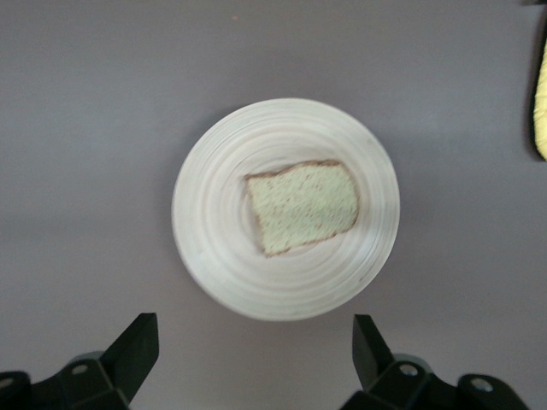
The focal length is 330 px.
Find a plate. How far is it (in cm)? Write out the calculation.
Pixel: (272, 134)
Endpoints: (173, 219), (398, 199)
Size in the image = sqrt((398 - 173)**2 + (219 - 199)**2) = 226 px
Real size ~ 30.4 cm
Depth = focal length * real size / size in the image = 330 * 30.4 / 226 = 44.4 cm
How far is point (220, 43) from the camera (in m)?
0.424
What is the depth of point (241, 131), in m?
0.422
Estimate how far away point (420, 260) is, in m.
0.519
